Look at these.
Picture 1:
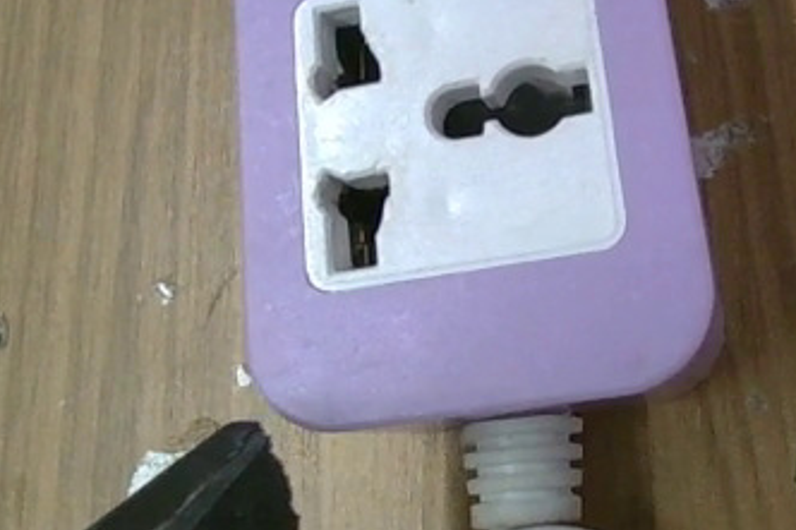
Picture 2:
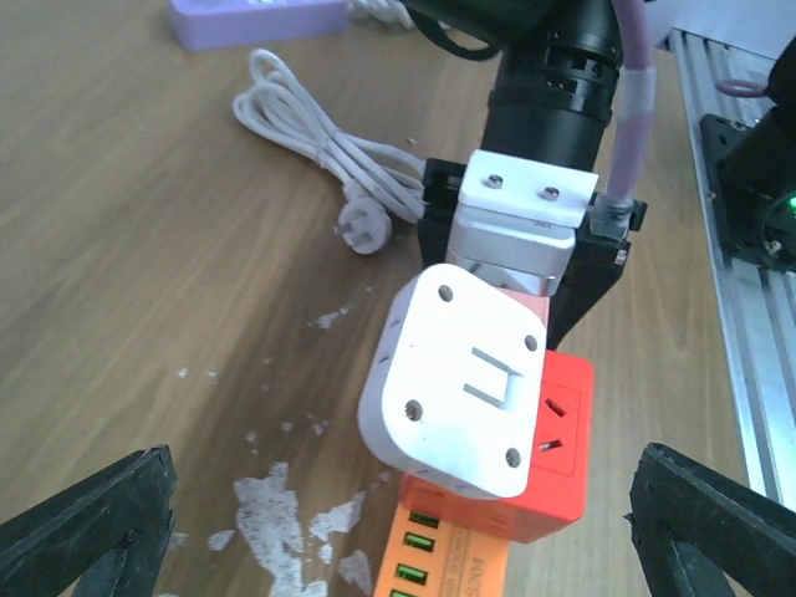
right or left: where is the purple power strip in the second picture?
left
